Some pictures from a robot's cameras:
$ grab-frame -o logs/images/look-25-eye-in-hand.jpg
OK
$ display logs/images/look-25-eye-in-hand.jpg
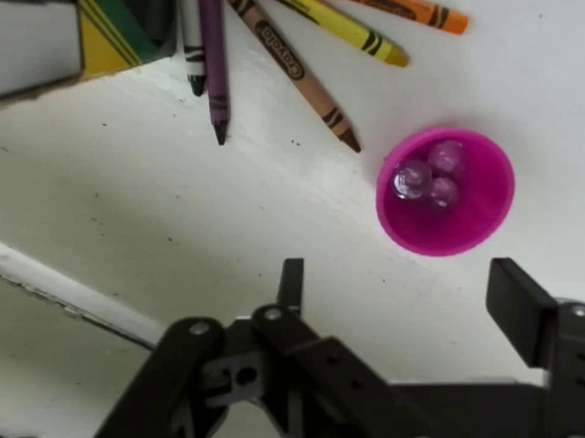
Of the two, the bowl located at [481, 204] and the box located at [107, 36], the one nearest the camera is the box.
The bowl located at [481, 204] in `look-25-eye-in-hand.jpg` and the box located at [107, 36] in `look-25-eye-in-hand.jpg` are 15.9 cm apart.
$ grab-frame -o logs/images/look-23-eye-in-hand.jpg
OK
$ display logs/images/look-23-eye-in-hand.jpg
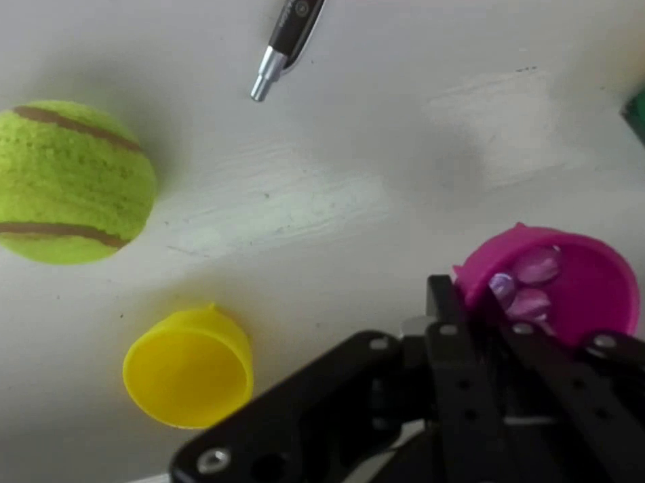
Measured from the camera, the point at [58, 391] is 29.6 cm away.
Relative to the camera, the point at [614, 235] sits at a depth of 24.1 cm.
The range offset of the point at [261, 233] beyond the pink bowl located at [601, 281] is 8.7 cm.
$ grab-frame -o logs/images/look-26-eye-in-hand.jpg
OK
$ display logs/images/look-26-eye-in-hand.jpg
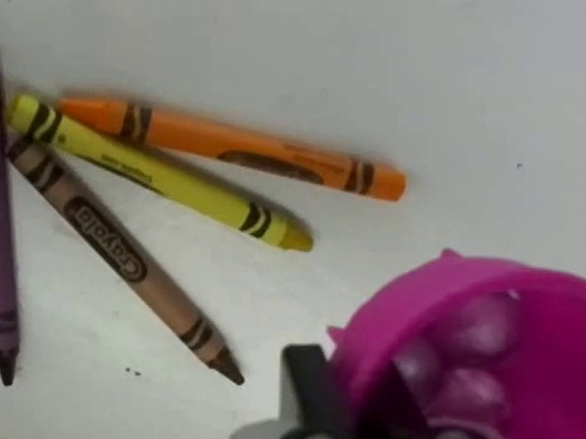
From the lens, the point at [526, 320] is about 18.4 cm away.
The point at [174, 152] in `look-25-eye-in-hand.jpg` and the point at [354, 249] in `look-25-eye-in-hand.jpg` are 10.6 cm apart.
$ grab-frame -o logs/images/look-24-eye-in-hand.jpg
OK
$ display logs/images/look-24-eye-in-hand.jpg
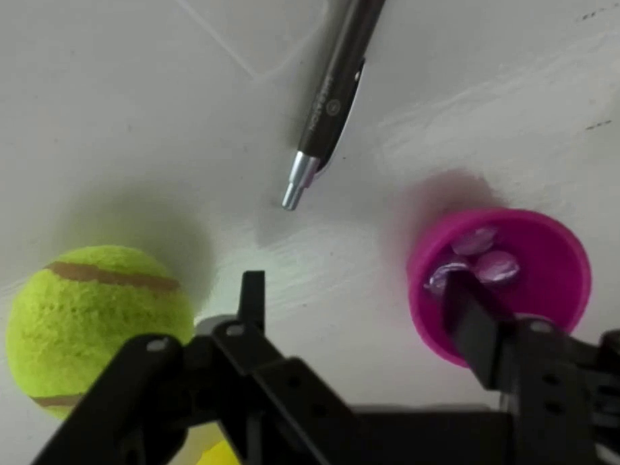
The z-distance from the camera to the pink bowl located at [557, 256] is 17.2 cm.
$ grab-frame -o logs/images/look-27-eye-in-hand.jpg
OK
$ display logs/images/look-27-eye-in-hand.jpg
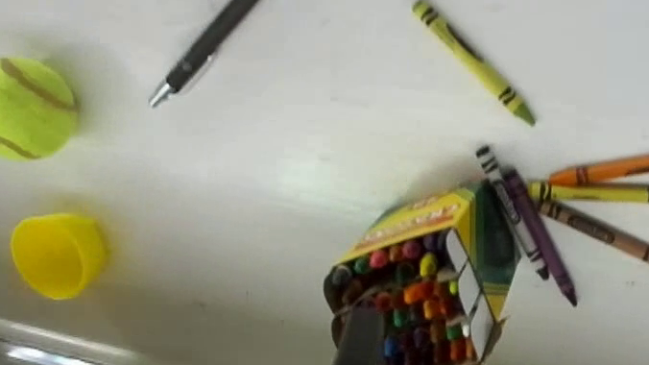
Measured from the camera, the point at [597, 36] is 36.2 cm away.
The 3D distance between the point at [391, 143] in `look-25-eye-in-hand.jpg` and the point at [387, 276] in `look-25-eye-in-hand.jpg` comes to 7.6 cm.
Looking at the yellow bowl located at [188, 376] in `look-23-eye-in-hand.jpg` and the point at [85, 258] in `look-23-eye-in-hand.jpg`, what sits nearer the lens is the point at [85, 258] in `look-23-eye-in-hand.jpg`.
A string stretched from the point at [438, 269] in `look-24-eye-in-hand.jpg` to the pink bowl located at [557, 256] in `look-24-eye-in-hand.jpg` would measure 3.8 cm.
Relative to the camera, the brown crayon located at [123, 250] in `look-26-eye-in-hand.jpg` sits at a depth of 23.7 cm.
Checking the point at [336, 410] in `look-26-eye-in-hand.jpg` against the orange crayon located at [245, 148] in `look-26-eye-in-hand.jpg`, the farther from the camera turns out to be the orange crayon located at [245, 148] in `look-26-eye-in-hand.jpg`.
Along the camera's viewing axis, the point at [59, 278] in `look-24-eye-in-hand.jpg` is 15.0 cm out.
